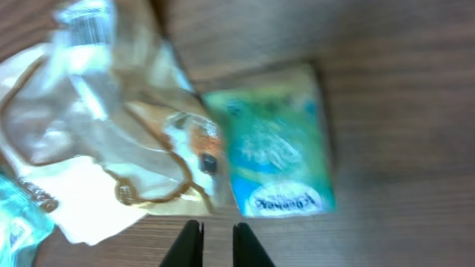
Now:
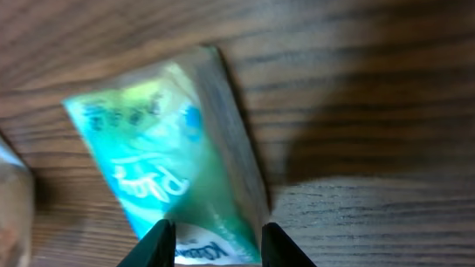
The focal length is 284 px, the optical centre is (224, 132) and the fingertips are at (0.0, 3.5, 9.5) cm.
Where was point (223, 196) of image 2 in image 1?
[320, 162]
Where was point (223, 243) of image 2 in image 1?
[313, 194]
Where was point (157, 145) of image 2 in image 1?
[285, 125]
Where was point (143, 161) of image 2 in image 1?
[271, 137]
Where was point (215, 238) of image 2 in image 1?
[308, 190]
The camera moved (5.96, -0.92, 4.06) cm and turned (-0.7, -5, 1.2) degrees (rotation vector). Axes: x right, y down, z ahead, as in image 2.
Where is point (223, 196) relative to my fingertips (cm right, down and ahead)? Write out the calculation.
In image 1: (320, 162)
Lens distortion: small
Without the rotation = (320, 162) rotated by (0.7, 5, -1.2) degrees = (349, 157)
Disparity in x = 349 − 223 = 126 px
Pixels from centre = 349 − 224 = 125 px
Depth = (focal length × move right − pixels from centre × move ahead) ÷ disparity = (284 × 5.96 − 125 × 4.06) ÷ 126 = (1692.64 − 507.5) ÷ 126 = 1185.14 ÷ 126 = 9.4 cm
Right of the camera = (x − centre x) × depth ÷ focal length = (223 − 224) × 9.4 ÷ 284 = 0.0 cm
Down from the camera = (y − centre y) × depth ÷ focal length = (196 − 132) × 9.4 ÷ 284 = 2.1 cm
Offset = (right, down, depth) − fingertips = (0.0, 2.1, 9.4) − (0.0, 3.5, 9.5) = (0.0, -1.4, -0.1) cm
Between the fingers? maybe
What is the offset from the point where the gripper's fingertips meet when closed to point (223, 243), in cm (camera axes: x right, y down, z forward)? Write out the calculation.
In image 1: (313, 194)
Lens distortion: small
Without the rotation = (313, 194) rotated by (0.7, 5, -1.2) degrees = (342, 190)
Disparity in x = 342 − 223 = 119 px
Pixels from centre = 342 − 224 = 118 px
Depth = (focal length × move right − pixels from centre × move ahead) ÷ disparity = (284 × 5.96 − 118 × 4.06) ÷ 119 = (1692.64 − 479.08) ÷ 119 = 1213.56 ÷ 119 = 10.2 cm
Right of the camera = (x − centre x) × depth ÷ focal length = (223 − 224) × 10.2 ÷ 284 = 0.0 cm
Down from the camera = (y − centre y) × depth ÷ focal length = (243 − 132) × 10.2 ÷ 284 = 4.0 cm
Offset = (right, down, depth) − fingertips = (0.0, 4.0, 10.2) − (0.0, 3.5, 9.5) = (0.0, 0.5, 0.7) cm
Between the fingers? yes
